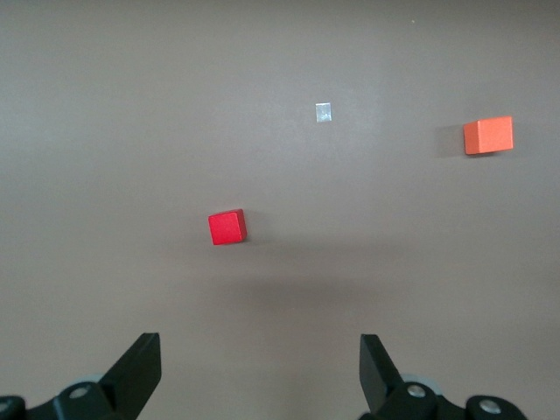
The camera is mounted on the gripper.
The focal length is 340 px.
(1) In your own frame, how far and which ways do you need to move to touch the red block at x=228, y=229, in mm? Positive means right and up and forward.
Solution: -78, 2, 390
